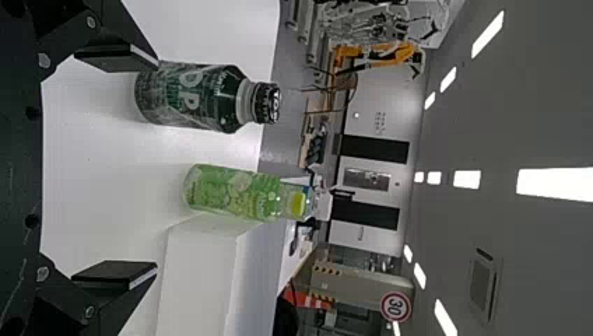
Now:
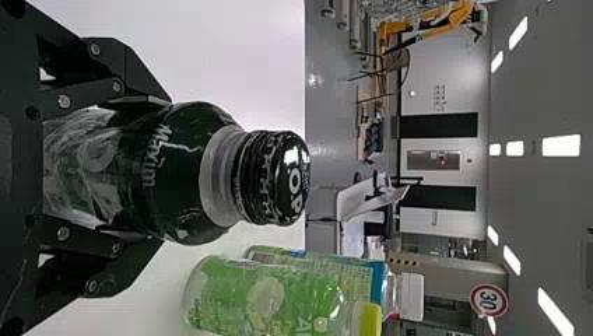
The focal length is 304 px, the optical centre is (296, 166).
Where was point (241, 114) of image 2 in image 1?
hidden
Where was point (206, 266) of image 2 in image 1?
[200, 166]
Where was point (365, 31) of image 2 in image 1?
[322, 49]
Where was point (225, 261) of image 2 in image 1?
[212, 165]
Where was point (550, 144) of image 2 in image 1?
[460, 177]
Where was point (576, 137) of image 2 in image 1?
[478, 173]
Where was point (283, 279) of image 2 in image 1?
[251, 174]
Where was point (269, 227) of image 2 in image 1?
[234, 166]
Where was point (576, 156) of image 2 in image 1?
[476, 189]
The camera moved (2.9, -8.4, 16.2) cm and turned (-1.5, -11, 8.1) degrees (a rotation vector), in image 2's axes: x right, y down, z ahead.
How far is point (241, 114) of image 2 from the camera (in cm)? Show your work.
In image 1: hidden, so can't triangulate
Depth ≈ 32.1 cm
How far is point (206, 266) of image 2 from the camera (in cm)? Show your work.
In image 1: (200, 166)
Lens distortion: small
Corrected for the turn = (200, 166) rotated by (1.5, 11, -8.1) degrees = (261, 167)
Parallax in y = 167 - 266 = -99 px
Pixels from centre = 167 - 166 = 1 px
Depth = (focal length × move down - pixels from centre × move ahead) / parallax = (304 × (-8.4) - 1 × 16.2) / (-99) = (-2553.6 - 16.2) / (-99) = -2569.8 / (-99) = 26.0 cm
